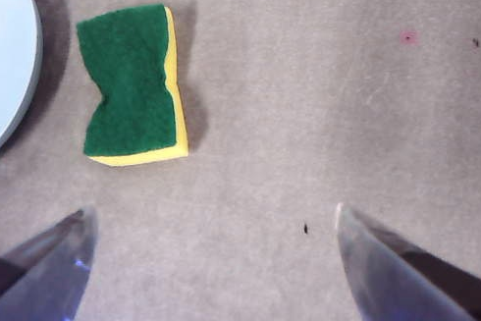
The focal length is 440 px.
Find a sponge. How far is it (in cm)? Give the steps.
Pixel: (135, 127)
Opposite edges: (119, 10), (137, 163)
Size in pixels = sqrt((137 - 119)^2 + (163 - 10)^2) = 154 px
Real size: about 10.2 cm
Distance from the camera = focal length * real size / size in pixels = 440 * 10.2 / 154 = 29.1 cm
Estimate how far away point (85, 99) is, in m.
0.337
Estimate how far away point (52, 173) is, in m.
0.335
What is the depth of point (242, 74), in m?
0.302
